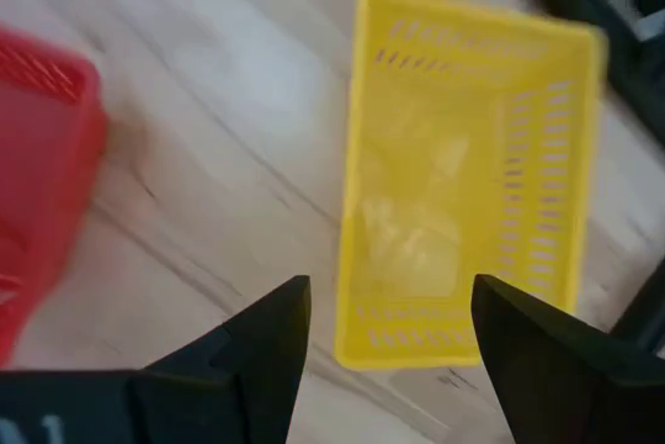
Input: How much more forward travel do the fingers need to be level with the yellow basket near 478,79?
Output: 4.9 in
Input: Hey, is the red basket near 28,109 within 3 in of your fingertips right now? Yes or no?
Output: No
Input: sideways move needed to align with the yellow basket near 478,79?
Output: Right 2.1 in
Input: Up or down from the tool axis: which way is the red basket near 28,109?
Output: Up
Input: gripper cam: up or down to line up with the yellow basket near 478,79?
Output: Up
